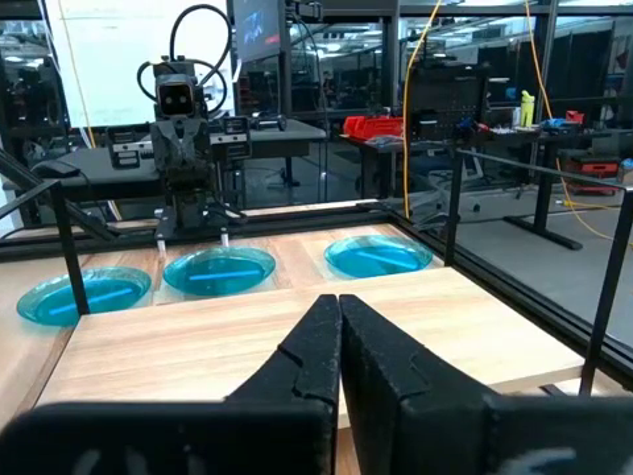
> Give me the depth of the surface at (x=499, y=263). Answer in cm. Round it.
285
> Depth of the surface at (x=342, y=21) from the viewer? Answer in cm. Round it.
337
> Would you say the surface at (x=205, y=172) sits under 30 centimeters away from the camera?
No
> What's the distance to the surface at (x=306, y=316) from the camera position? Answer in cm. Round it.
9
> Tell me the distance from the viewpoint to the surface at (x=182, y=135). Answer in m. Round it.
0.54
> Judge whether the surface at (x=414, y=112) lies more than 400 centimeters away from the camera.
No
